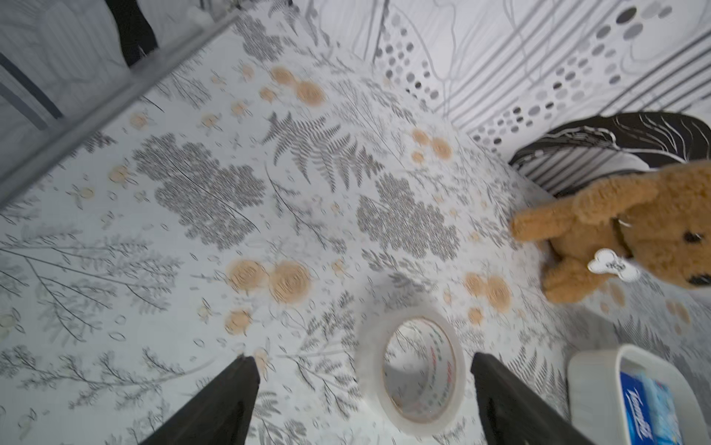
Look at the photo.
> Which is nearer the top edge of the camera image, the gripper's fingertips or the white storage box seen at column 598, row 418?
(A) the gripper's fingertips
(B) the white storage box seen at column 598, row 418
(A)
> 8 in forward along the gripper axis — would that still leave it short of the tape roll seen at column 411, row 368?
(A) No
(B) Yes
(A)
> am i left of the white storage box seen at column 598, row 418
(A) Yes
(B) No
(A)
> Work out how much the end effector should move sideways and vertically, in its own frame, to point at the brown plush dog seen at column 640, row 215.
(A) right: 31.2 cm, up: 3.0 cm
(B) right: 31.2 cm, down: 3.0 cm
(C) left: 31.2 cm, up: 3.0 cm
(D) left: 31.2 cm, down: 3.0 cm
(B)
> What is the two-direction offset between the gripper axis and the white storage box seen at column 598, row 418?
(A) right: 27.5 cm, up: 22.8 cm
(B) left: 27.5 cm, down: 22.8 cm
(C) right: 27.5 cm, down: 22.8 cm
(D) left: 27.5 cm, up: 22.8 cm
(C)
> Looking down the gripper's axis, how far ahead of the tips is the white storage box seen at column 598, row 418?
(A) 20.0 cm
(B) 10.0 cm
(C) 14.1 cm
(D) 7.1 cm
(B)
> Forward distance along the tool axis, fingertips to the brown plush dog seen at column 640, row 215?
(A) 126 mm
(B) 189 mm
(B)
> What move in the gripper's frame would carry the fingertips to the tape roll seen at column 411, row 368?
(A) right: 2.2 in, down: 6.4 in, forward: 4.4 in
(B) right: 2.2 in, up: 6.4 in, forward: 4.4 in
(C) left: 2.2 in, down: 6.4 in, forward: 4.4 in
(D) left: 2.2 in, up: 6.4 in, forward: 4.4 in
(A)
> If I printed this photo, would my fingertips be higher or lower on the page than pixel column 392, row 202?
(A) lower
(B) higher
(A)
